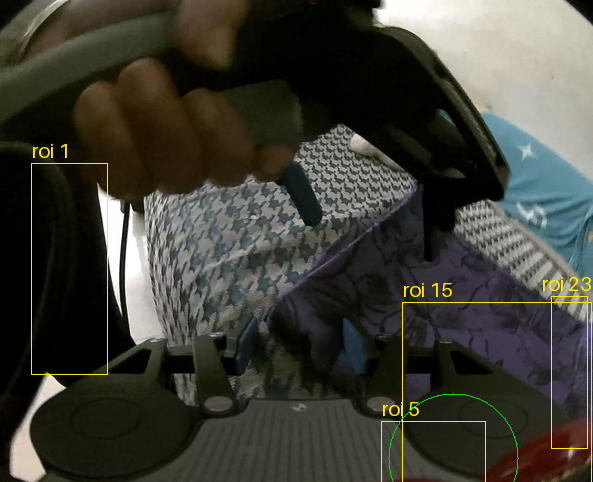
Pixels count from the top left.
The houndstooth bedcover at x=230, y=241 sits twenty-one centimetres from the camera.
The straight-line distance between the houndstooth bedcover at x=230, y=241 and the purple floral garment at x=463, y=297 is twenty centimetres.
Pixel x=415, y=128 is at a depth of nine centimetres.
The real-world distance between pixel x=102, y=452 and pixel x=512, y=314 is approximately twenty-eight centimetres.
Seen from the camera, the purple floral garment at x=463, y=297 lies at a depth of twenty centimetres.
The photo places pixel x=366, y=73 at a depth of eight centimetres.
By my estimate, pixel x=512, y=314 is nineteen centimetres from the camera.
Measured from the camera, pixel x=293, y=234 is twenty-three centimetres away.
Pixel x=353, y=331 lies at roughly eleven centimetres from the camera.
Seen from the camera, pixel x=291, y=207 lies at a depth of twenty-six centimetres.
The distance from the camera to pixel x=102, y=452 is three centimetres.
